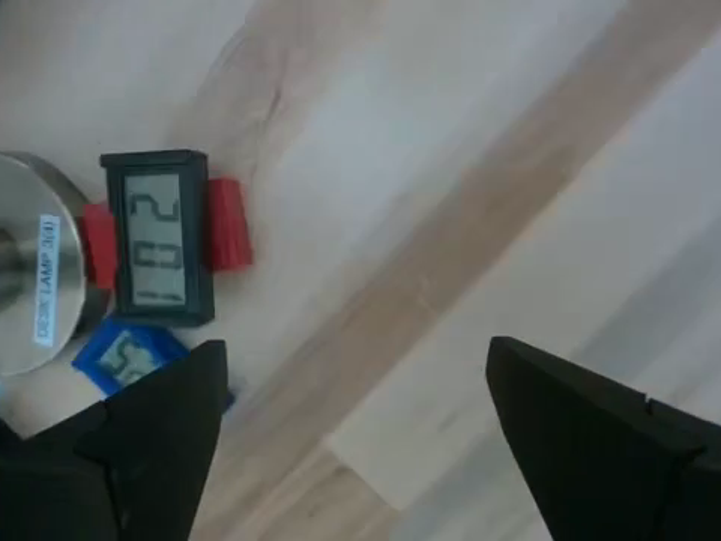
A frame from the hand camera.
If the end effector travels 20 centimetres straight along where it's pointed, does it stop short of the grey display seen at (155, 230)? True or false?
false

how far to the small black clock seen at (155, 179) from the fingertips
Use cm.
10.4 centimetres from the fingertips.

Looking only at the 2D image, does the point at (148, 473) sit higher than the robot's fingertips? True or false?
False.

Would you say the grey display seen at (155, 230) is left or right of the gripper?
Easy: left.

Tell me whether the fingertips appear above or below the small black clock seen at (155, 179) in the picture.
In the picture, the fingertips are below the small black clock seen at (155, 179).

